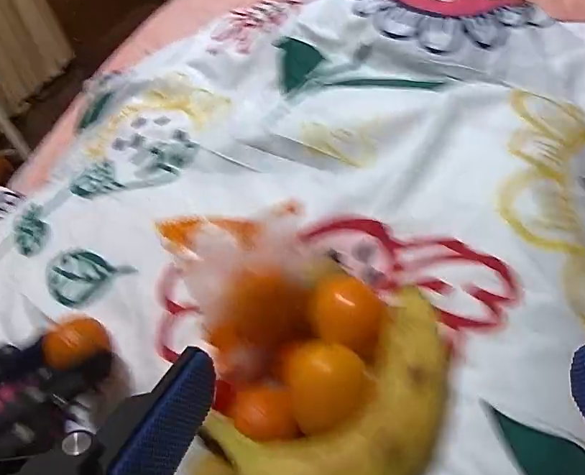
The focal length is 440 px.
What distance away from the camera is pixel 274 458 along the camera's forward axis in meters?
0.163

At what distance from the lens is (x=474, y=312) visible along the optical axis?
0.654 ft

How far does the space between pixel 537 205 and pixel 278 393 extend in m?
0.175

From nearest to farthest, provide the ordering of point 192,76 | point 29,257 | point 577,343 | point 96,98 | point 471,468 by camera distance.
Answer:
point 471,468
point 577,343
point 29,257
point 192,76
point 96,98

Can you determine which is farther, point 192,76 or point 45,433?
point 192,76

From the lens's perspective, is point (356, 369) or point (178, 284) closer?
point (356, 369)

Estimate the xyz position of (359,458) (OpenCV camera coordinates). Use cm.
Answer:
(2.1, 8.3, 15.0)

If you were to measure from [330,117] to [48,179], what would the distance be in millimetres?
644

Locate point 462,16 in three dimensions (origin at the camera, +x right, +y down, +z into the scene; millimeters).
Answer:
(169, -235, 399)

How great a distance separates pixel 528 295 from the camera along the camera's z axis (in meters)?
0.195

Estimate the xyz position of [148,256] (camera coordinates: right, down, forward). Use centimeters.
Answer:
(-9.8, 1.3, 28.8)

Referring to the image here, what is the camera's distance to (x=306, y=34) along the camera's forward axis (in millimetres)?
490

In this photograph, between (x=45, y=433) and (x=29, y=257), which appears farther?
(x=29, y=257)

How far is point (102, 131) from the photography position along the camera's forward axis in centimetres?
64.2

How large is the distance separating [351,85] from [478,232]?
0.715 ft

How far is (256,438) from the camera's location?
184 mm

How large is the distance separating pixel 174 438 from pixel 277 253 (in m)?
0.145

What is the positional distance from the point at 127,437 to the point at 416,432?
4.52 inches

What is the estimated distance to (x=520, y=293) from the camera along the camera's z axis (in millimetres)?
197

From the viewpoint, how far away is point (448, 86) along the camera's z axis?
34.0cm

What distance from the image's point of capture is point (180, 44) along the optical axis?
687 millimetres

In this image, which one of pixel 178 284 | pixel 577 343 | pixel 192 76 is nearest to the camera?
pixel 577 343

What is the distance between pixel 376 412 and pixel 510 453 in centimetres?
6.0
